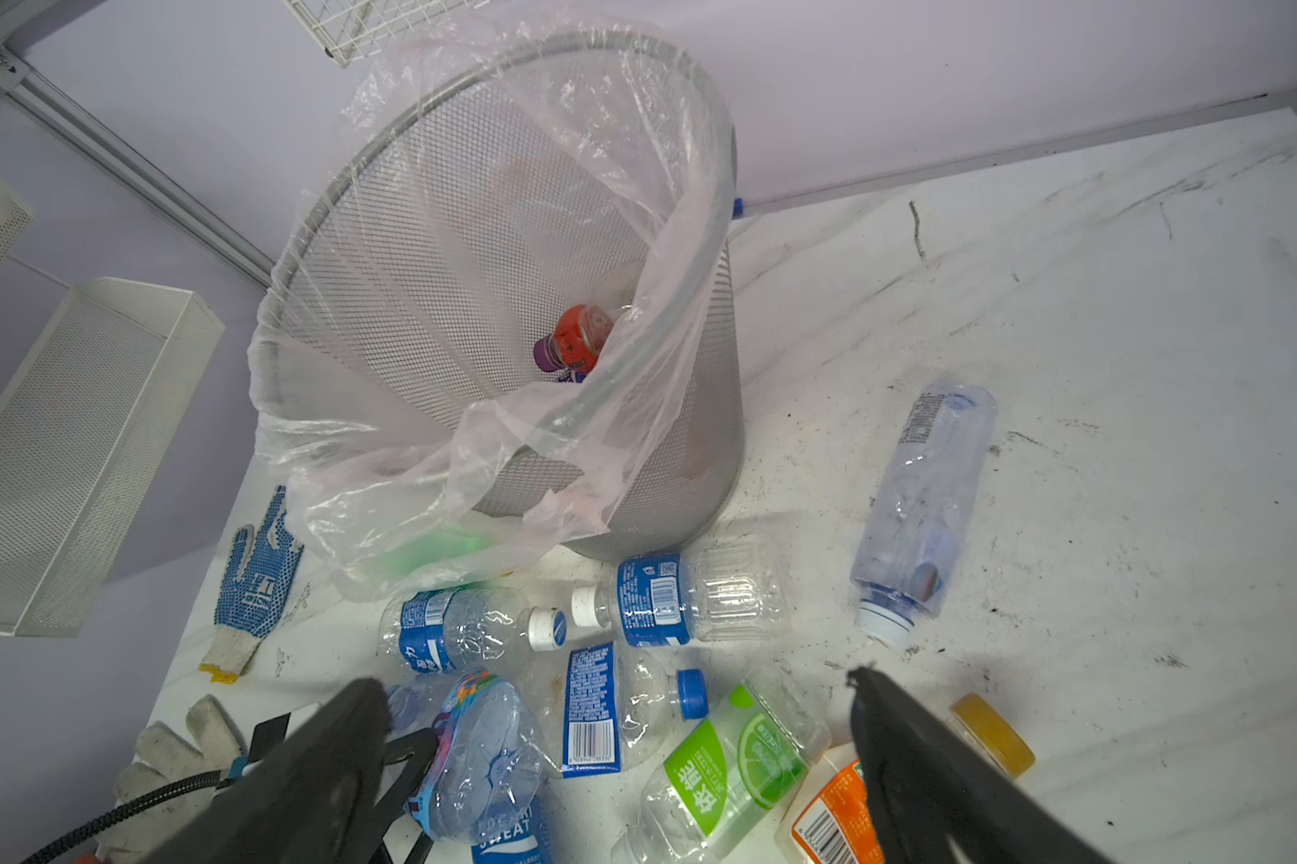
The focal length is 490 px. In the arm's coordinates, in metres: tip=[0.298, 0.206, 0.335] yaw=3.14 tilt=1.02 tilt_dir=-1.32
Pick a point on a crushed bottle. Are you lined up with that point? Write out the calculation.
Crushed bottle: at (486, 752)
Going straight down, the gripper lands at: (763, 700)
Offset right in the picture ≈ -0.177 m
Offset up in the picture ≈ -0.026 m
Picture right, in the arm's axes = (cos(yaw), sin(yaw)) = (cos(3.14), sin(3.14)) = (-1.000, 0.002)
Picture up, in the arm's axes = (-sin(yaw), cos(yaw)) = (-0.002, -1.000)
Move = offset right × picture right + offset up × picture up = -0.177 × (-1.000, 0.002) + (-0.026) × (-0.002, -1.000) = (0.177, 0.026) m
Target = tip + move = (0.298, 0.206) + (0.177, 0.026) = (0.475, 0.232) m
Distance to move = √(0.177² + 0.026²) = 0.179 m
Lined up (within 0.02 m)? 0.179 ≥ 0.02, so no
